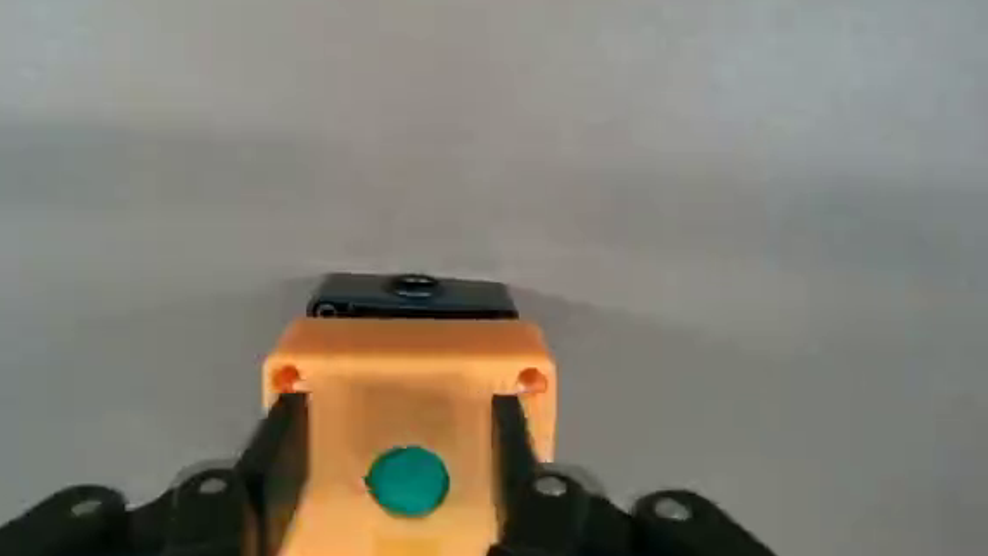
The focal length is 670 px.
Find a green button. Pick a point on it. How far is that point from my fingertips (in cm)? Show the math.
Where the fingertips would meet: pixel (401, 426), depth ≈ 15.6 cm
Green button: pixel (409, 477), depth ≈ 17.5 cm
Forward = object depth - fingertip depth = 17.5 - 15.6 = 1.9 cm
Right of the fingertips ≈ 0.1 cm
Down from the fingertips ≈ 1.9 cm
Straight-line distance = √(forward² + right² + down²) = √(1.9² + 0.1² + 1.9²) = 2.7 cm
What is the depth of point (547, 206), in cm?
24.8
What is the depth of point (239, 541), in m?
0.093
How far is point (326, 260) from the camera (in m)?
0.250
